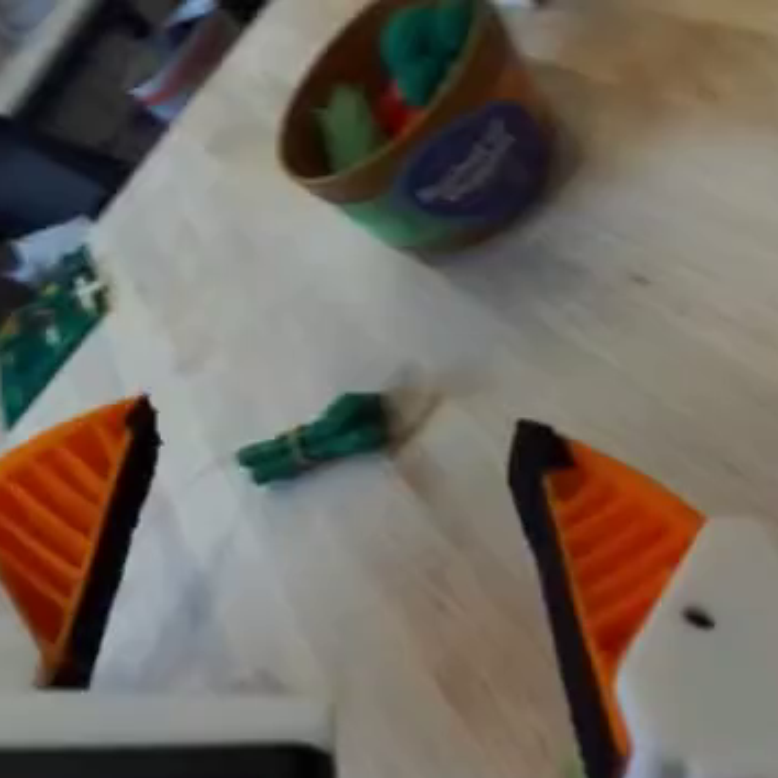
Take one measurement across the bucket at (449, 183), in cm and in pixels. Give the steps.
Actual span ≈ 11.5 cm
Edges: (345, 209), (511, 43)
Span in the image = √((511 − 345)² + (209 − 43)²) = 235 px
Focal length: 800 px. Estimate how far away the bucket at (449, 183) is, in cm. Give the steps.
Depth = focal length × actual span ÷ span in the image = 800 × 11.5 ÷ 235 = 39.1 cm
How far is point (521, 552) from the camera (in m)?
0.352
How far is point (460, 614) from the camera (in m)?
0.359
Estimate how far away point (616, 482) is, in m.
0.183
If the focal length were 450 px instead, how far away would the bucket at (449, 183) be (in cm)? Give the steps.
Depth = focal length × actual span ÷ span in the image = 450 × 11.5 ÷ 235 = 22.0 cm
